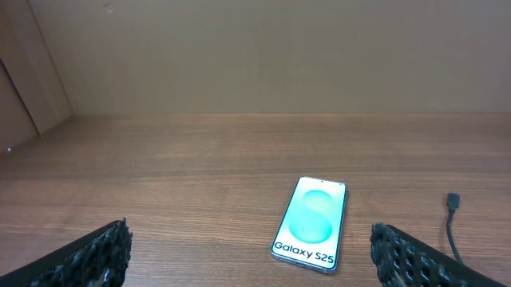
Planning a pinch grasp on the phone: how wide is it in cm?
Around 7.0 cm across.
